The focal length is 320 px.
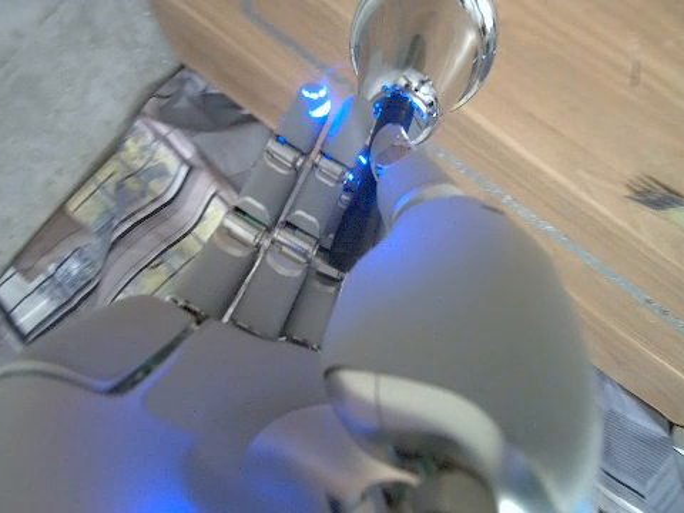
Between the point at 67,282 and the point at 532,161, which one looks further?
the point at 67,282

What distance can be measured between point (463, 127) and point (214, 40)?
0.43 metres

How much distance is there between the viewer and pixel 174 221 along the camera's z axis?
0.59 m

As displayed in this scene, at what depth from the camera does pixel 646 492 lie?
678 millimetres

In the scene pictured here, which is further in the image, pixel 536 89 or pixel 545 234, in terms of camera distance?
pixel 545 234

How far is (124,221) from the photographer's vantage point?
55.1 cm

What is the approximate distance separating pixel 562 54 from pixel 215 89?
619mm

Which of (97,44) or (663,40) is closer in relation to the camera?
(663,40)

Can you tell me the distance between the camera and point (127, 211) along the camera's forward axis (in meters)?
0.56

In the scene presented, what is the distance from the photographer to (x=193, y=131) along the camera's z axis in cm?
61.1

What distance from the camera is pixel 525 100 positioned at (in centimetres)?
31.6

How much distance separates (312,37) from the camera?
39.9cm

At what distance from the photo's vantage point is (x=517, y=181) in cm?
40.6

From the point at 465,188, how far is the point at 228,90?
1.614 feet

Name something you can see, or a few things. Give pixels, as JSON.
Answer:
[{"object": "polished bell bowl", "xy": [423, 46]}]

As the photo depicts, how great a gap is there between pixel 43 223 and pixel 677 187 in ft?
3.04

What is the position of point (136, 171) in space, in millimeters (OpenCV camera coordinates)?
(-399, -150, 594)

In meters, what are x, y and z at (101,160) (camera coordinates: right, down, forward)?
(-0.475, -0.175, 0.604)
